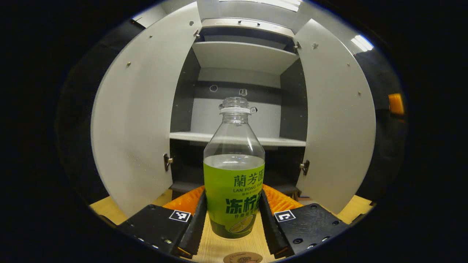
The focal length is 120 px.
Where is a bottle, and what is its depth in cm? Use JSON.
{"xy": [234, 152], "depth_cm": 9.5}
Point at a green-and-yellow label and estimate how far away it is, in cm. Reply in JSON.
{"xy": [233, 185], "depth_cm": 8.9}
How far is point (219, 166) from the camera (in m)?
0.092
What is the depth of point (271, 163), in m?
0.584
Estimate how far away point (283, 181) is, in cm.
40.7
